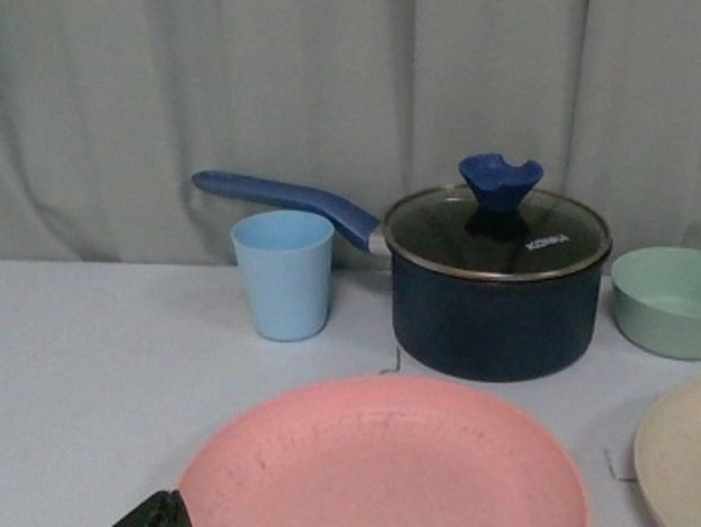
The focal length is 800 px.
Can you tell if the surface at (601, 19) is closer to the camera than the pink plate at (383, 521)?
No.
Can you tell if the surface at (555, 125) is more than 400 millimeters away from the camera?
Yes.
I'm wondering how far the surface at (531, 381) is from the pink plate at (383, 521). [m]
0.178 meters.
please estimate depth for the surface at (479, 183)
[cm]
56.9 centimeters.
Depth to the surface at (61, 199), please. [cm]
72.5 centimeters.
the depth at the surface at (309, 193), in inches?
25.8 inches.
